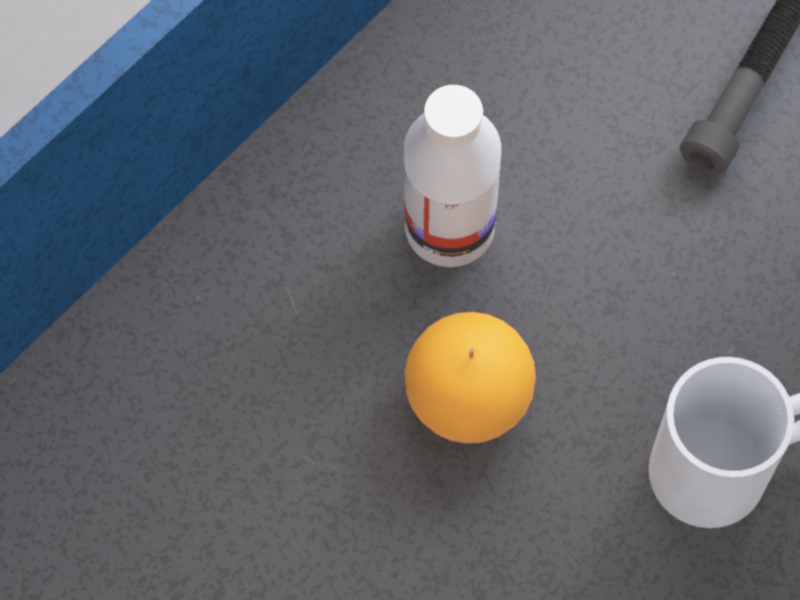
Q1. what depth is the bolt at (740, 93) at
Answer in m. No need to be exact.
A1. 1.23 metres

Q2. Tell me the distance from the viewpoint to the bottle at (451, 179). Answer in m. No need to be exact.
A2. 1.12 metres

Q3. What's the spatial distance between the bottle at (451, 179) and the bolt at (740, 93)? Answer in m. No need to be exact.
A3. 0.21 metres

